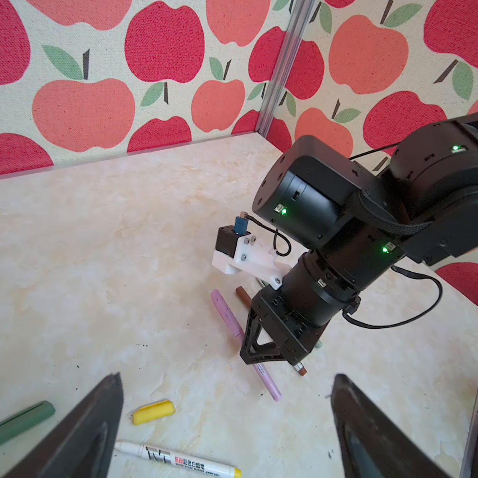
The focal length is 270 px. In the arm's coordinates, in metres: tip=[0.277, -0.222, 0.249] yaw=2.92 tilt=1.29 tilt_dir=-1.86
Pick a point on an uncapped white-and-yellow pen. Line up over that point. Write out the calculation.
Uncapped white-and-yellow pen: pixel (179, 457)
Spot straight below the gripper: below the picture
Gap right in the picture: about 0.010 m
Gap up in the picture: about 0.018 m
Picture right, in the arm's axes = (cos(yaw), sin(yaw)) = (cos(2.92), sin(2.92)) = (-0.976, 0.220)
Picture up, in the arm's axes = (-sin(yaw), cos(yaw)) = (-0.220, -0.976)
Move = gap right * picture right + gap up * picture up = 0.010 * (-0.976, 0.220) + 0.018 * (-0.220, -0.976) = (-0.014, -0.015) m
New position = tip + move = (0.277, -0.222) + (-0.014, -0.015) = (0.263, -0.237) m
Distance to move = sqrt((-0.014)^2 + (-0.015)^2) = 0.021 m
Lined up before moving (within 0.02 m)? 0.021 >= 0.02, so no
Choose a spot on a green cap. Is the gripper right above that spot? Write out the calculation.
Green cap: pixel (15, 426)
Spot straight below the gripper: below the picture
Gap right in the picture: about -0.142 m
Gap up in the picture: about 0.034 m
Picture right, in the arm's axes = (cos(yaw), sin(yaw)) = (cos(2.92), sin(2.92)) = (-0.976, 0.220)
Picture up, in the arm's axes = (-sin(yaw), cos(yaw)) = (-0.220, -0.976)
Move = gap right * picture right + gap up * picture up = -0.142 * (-0.976, 0.220) + 0.034 * (-0.220, -0.976) = (0.131, -0.064) m
New position = tip + move = (0.277, -0.222) + (0.131, -0.064) = (0.408, -0.286) m
Distance to move = sqrt(0.131^2 + (-0.064)^2) = 0.146 m
Lined up (within 0.02 m)? 0.146 >= 0.02, so no
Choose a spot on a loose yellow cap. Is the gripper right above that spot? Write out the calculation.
Loose yellow cap: pixel (153, 413)
Spot straight below the gripper: below the picture
Gap right in the picture: about -0.021 m
Gap up in the picture: about 0.051 m
Picture right, in the arm's axes = (cos(yaw), sin(yaw)) = (cos(2.92), sin(2.92)) = (-0.976, 0.220)
Picture up, in the arm's axes = (-sin(yaw), cos(yaw)) = (-0.220, -0.976)
Move = gap right * picture right + gap up * picture up = -0.021 * (-0.976, 0.220) + 0.051 * (-0.220, -0.976) = (0.009, -0.054) m
New position = tip + move = (0.277, -0.222) + (0.009, -0.054) = (0.286, -0.276) m
Distance to move = sqrt(0.009^2 + (-0.054)^2) = 0.055 m
Lined up (within 0.02 m)? 0.055 >= 0.02, so no
